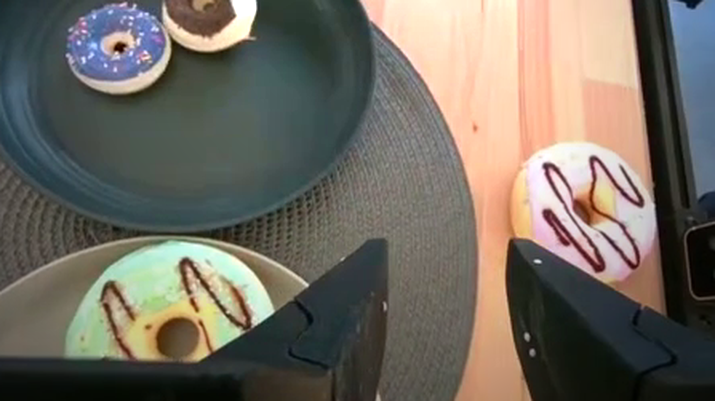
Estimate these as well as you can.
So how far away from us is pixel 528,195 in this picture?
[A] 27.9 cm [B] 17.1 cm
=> A
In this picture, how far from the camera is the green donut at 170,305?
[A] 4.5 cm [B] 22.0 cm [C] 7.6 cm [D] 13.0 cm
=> B
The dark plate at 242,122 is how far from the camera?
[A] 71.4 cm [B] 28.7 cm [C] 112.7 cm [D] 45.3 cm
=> B
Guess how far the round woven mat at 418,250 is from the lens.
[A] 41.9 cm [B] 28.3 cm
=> B
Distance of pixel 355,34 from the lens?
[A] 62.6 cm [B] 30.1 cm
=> B
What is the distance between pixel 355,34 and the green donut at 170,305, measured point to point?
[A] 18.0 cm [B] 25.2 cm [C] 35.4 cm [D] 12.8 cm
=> A
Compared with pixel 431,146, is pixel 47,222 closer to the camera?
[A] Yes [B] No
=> A
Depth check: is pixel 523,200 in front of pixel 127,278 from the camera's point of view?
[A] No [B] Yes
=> A
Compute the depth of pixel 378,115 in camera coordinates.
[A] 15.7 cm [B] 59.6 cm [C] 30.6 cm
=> C
